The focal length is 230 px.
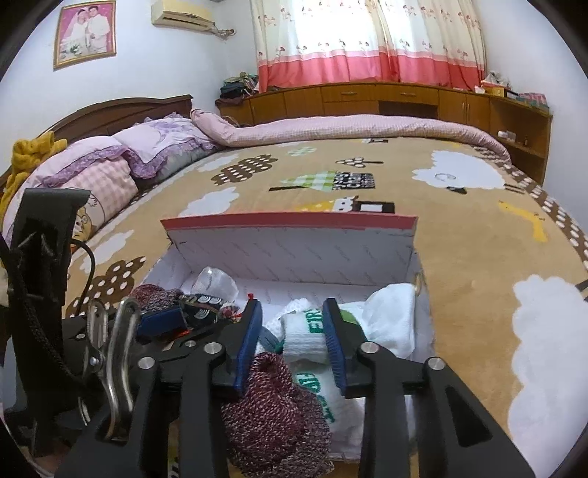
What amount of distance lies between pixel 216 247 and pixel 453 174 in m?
0.540

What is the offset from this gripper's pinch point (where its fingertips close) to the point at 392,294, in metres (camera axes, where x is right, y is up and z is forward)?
(0.075, -0.001, 0.033)

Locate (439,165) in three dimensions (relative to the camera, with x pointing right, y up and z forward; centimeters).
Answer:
(39.0, 21.9, 48.9)

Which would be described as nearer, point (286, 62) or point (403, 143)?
point (403, 143)

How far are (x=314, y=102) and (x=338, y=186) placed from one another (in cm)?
190.1

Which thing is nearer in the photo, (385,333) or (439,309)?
(385,333)

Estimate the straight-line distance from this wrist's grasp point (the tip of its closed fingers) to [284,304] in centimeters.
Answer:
9.7

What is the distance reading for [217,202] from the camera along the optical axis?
521mm

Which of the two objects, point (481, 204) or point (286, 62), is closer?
point (481, 204)

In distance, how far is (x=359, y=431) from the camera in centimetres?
9.1

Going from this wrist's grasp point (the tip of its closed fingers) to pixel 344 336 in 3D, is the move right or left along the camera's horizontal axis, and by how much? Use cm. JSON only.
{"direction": "right", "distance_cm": 2.0}

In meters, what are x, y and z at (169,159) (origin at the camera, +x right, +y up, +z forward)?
(-0.555, 0.386, 0.837)

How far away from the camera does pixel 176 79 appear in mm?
1486

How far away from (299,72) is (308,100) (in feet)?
1.523

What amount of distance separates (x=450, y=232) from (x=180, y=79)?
2.419 meters

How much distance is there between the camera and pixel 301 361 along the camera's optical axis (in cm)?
12.3

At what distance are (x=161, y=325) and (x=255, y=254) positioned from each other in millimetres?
121

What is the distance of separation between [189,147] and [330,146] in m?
0.677

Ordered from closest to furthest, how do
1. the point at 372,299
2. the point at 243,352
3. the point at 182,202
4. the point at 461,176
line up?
the point at 243,352 < the point at 372,299 < the point at 461,176 < the point at 182,202

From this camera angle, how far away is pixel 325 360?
0.119 metres

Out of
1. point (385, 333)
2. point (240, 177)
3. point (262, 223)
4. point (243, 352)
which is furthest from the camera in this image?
point (240, 177)

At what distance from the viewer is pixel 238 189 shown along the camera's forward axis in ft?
1.824

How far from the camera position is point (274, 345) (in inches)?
6.38

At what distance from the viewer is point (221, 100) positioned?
203.6 centimetres

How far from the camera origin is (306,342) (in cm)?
12.0

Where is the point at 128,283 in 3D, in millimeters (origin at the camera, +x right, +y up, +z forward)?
(-281, -62, 305)

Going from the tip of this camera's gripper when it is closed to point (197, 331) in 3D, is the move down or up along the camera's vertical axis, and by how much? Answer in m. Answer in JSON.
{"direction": "down", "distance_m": 0.020}
